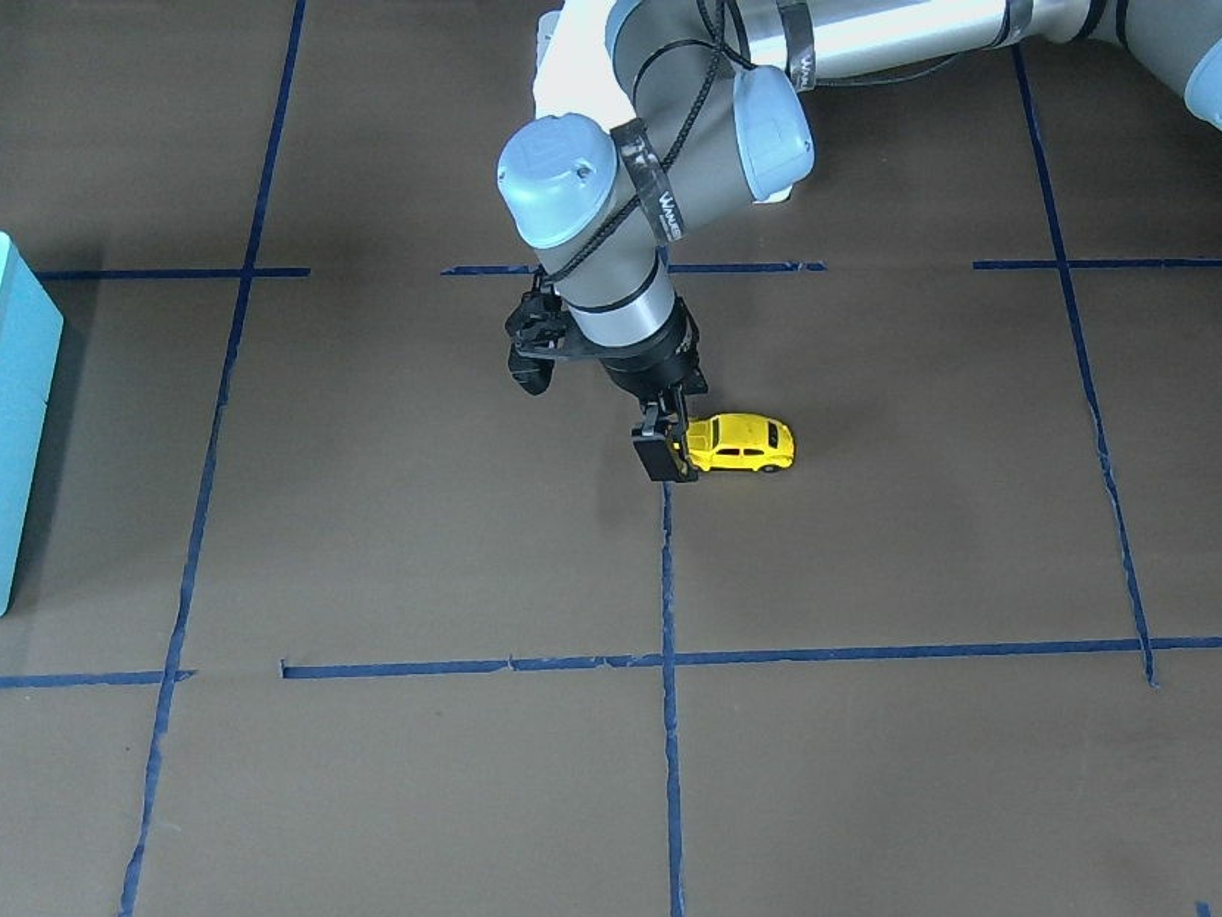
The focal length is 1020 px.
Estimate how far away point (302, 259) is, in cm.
97.5
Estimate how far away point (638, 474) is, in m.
0.90
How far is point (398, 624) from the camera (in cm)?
84.1
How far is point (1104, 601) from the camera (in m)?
0.88
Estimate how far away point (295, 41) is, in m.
1.09
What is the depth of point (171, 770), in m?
0.78
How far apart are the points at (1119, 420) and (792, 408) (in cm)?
30.8
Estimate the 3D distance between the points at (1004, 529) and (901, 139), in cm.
45.6
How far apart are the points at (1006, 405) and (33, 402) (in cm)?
86.0
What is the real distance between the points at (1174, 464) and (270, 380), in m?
0.83
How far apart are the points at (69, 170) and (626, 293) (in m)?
0.70
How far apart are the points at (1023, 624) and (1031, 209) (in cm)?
46.1
